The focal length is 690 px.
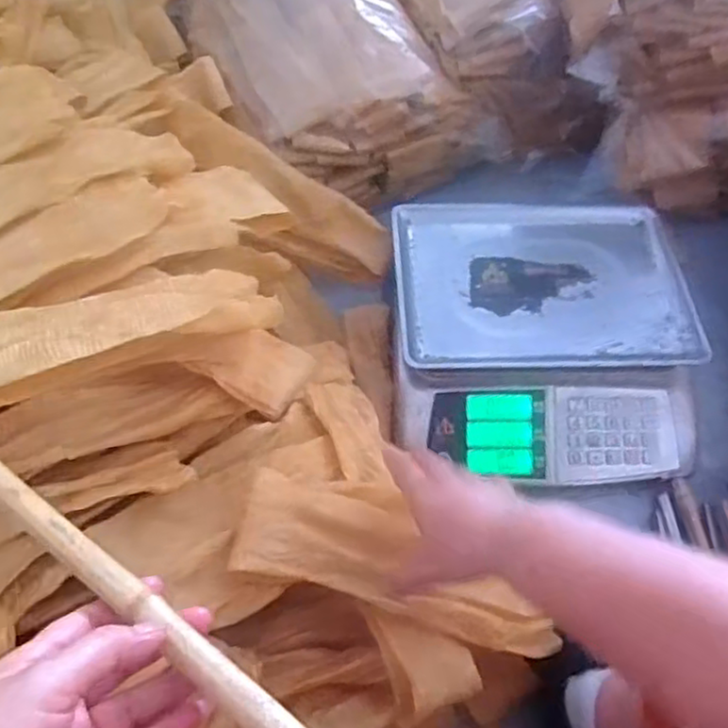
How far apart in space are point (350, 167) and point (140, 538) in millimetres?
612

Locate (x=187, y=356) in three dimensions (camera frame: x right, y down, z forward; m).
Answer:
(-0.141, -0.005, 0.550)

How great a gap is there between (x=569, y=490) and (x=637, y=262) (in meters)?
0.300

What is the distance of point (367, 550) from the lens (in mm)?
524

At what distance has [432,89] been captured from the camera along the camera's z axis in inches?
35.04

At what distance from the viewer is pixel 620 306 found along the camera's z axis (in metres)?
0.811

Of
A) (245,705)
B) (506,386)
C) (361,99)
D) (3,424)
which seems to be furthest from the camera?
(361,99)

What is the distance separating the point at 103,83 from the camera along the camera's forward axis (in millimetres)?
864

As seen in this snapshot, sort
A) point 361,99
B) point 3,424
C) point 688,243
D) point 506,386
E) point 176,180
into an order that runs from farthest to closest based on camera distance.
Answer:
point 688,243 → point 361,99 → point 506,386 → point 176,180 → point 3,424

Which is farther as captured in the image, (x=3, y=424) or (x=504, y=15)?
(x=504, y=15)

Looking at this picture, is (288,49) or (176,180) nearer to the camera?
(176,180)

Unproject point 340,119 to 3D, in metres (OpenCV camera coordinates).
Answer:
(-0.029, -0.309, 0.888)

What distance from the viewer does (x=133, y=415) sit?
54.0 cm

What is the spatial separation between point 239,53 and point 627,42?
1.628 feet

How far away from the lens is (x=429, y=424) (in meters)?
0.764

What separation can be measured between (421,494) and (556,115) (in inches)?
31.34

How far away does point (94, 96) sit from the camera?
0.855 metres

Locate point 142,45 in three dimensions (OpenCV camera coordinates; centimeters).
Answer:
(-31.8, -45.7, 101.2)

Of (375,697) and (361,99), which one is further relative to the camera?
(361,99)

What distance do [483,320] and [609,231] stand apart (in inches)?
9.27

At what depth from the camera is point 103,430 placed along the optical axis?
0.522 m

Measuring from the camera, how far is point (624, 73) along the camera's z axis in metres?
0.898

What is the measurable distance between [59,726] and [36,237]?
16.14 inches
